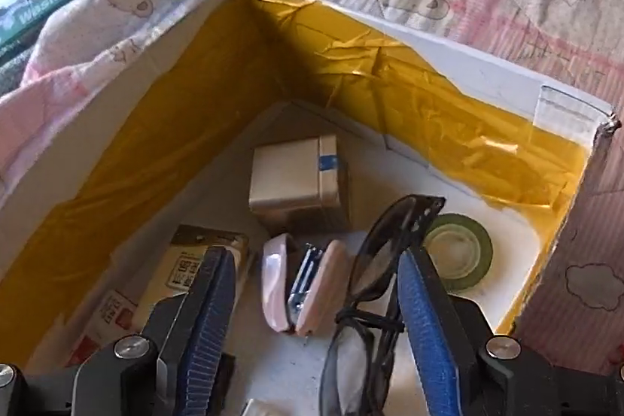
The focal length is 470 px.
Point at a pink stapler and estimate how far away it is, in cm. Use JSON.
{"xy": [302, 277], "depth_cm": 25.3}
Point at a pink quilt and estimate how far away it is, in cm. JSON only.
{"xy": [582, 1], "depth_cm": 34.9}
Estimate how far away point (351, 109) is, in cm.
29.8
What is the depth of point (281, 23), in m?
0.27
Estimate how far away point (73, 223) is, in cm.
25.2
